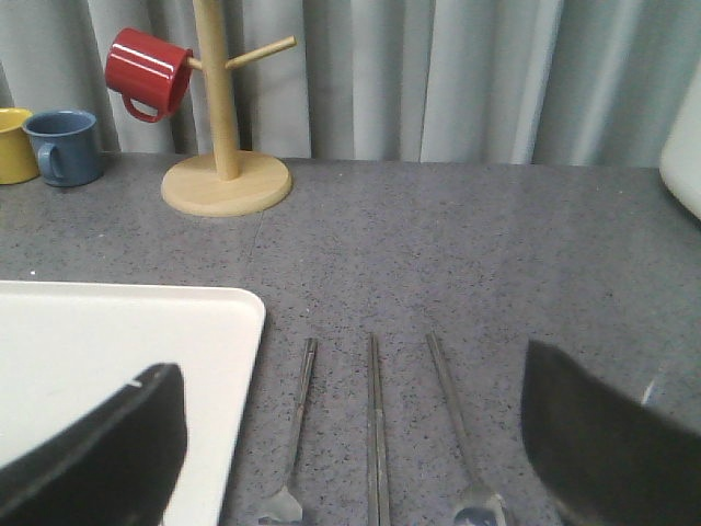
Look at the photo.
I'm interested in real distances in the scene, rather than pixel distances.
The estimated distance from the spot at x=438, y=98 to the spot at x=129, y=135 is 15.4 in.
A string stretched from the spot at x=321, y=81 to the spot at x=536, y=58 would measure 10.0 in.
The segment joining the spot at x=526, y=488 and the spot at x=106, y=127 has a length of 25.3 in.
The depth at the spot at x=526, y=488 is 13.0 in.
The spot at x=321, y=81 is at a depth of 26.5 in.
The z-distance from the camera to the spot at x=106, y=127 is 27.9 in.
